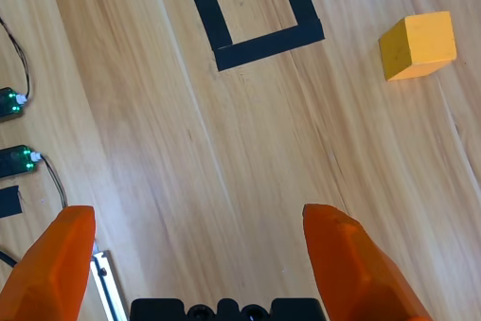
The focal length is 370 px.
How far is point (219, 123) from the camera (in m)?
0.331
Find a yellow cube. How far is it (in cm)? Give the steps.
Location: (419, 46)
Edges: (412, 15), (422, 75)
Size in the image = √((422 − 412)² + (75 − 15)²) = 61 px
Actual size ≈ 5.1 cm
Distance from the camera = focal length × actual size ÷ size in the image = 370 × 5.1 ÷ 61 = 30.9 cm
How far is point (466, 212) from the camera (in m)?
0.330
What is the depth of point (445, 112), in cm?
33.4
